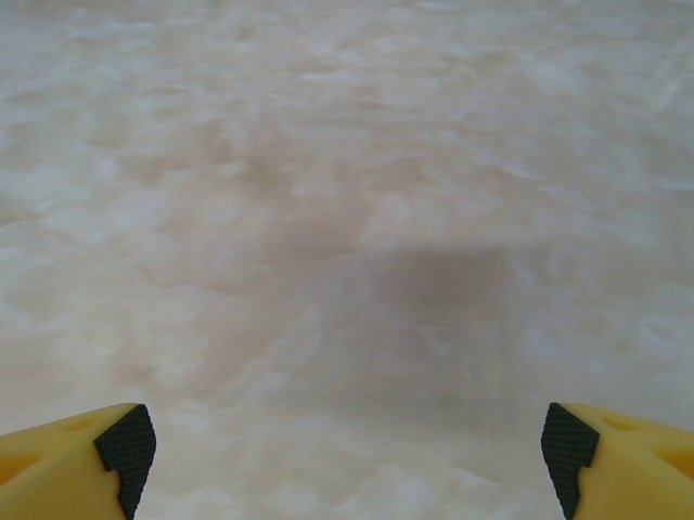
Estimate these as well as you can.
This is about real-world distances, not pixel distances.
How far do you reckon point x=376, y=462 is from point x=131, y=256? Tell me briefly.
=> Around 0.172 metres.
What's the camera's distance to point x=281, y=373? Answer in a sentence.
=> It's roughly 0.209 metres from the lens.
Quick one: depth of point x=153, y=36? Tell me briefly.
=> Roughly 0.327 metres.
At what distance from the camera does point x=42, y=219 appear? Answer in a sentence.
=> I'd say 0.254 metres.
Which is nearer to the camera, would you say: point x=376, y=462 or point x=131, y=256? Answer in a sentence.
=> Point x=376, y=462 is closer.
Measure how far point x=42, y=219 and point x=281, y=373 are from each other. Answer in a sentence.
=> It comes to 0.177 metres.
What's the distance to point x=384, y=22 from the camera position? Tell me briefly.
=> Approximately 0.327 metres.
the depth at point x=108, y=287? Tell me briefly.
=> Roughly 0.232 metres from the viewpoint.
